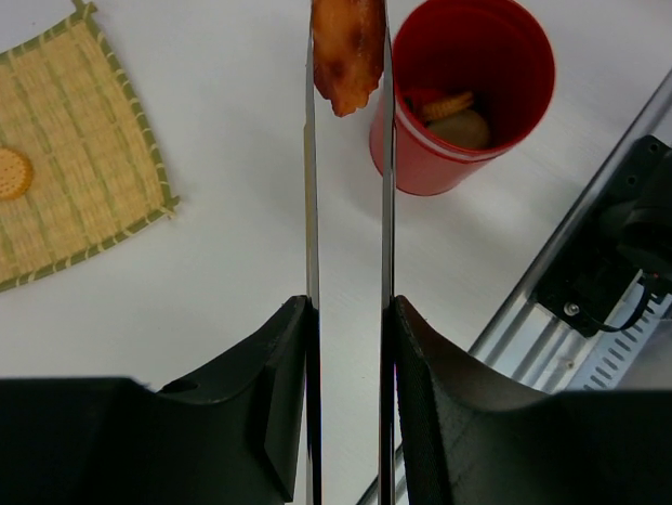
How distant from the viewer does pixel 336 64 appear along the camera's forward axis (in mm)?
194

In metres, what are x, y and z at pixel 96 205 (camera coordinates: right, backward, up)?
(-0.225, -0.400, 0.044)

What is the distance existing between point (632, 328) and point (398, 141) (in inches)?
12.00

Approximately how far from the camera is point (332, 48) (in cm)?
19.1

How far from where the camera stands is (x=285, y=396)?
101 millimetres

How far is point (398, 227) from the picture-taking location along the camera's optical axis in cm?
40.7

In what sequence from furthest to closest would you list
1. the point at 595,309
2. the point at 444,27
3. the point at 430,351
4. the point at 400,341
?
1. the point at 595,309
2. the point at 444,27
3. the point at 400,341
4. the point at 430,351

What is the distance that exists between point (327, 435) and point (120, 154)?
329mm

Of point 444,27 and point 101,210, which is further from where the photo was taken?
point 101,210

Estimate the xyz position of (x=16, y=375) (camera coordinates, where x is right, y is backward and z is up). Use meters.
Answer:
(-0.300, -0.399, -0.115)

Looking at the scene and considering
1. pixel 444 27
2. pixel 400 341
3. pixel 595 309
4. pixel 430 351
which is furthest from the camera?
pixel 595 309

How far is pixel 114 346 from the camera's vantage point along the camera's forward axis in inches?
15.77

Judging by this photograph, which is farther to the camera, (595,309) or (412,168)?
(595,309)

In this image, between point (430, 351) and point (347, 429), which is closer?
point (430, 351)

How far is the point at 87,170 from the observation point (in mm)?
403

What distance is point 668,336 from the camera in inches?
15.90

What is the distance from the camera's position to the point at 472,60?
330mm

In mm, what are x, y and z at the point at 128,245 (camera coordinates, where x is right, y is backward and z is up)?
(-197, -404, 7)

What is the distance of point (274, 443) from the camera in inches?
3.46

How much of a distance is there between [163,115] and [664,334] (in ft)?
1.751

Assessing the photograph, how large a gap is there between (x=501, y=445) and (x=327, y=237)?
36.0cm

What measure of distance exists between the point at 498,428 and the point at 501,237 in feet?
1.283

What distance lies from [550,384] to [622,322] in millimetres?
92
